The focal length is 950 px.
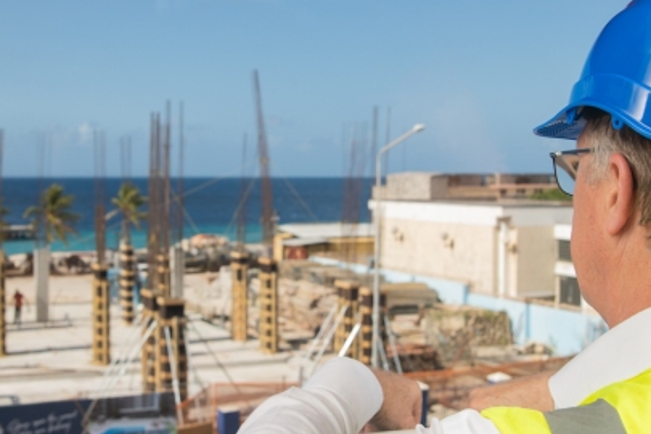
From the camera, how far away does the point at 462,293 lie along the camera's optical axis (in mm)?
20931

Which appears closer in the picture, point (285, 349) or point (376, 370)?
point (376, 370)

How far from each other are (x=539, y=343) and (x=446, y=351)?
177cm

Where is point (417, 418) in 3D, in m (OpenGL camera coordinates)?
(0.08, -0.17, -0.81)

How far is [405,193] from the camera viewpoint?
91.1 feet

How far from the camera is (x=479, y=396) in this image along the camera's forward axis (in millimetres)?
762

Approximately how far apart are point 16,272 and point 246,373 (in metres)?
19.5

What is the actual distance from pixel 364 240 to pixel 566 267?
10960 millimetres

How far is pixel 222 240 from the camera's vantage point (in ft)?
141

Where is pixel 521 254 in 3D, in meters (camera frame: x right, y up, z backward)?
(4.22, -0.81, -20.60)

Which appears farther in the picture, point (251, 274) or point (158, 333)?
point (251, 274)

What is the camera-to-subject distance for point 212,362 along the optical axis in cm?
1888

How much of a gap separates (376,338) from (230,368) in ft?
12.2

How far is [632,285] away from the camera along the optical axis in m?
0.62

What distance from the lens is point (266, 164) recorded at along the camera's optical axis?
78.3ft

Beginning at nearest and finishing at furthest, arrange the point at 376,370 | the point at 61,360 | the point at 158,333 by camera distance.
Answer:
the point at 376,370 < the point at 158,333 < the point at 61,360

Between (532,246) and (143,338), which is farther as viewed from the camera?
(532,246)

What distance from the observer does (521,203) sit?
21.5 metres

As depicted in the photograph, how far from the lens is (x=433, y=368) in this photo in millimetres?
17552

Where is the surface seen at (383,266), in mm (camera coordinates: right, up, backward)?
(1474, -1254, -24336)

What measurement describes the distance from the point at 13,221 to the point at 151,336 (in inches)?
1770

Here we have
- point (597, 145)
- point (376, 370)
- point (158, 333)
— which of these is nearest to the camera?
point (597, 145)

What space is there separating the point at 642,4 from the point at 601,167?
0.11 metres
